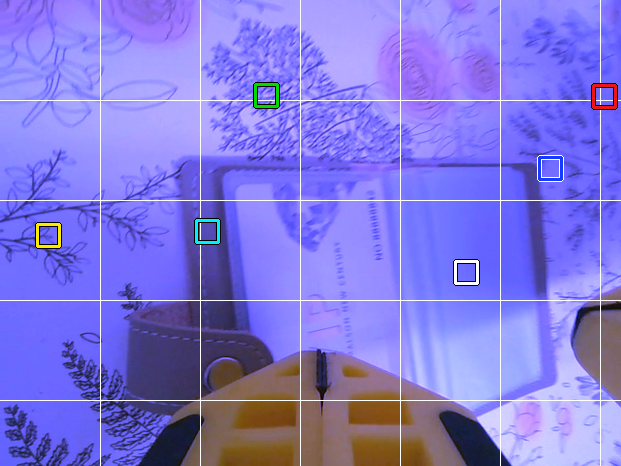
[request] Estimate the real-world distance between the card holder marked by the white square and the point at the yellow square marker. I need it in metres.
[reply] 0.149 meters
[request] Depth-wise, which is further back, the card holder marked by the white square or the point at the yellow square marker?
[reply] the card holder marked by the white square
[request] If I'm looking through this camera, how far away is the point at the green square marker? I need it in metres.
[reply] 0.129 meters
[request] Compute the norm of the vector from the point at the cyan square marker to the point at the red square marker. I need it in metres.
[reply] 0.251 meters
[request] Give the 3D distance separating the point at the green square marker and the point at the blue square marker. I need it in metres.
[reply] 0.156 meters
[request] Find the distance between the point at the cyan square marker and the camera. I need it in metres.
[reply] 0.115 meters
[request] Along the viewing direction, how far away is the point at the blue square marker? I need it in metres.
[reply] 0.197 meters
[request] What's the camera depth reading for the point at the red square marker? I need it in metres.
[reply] 0.227 meters
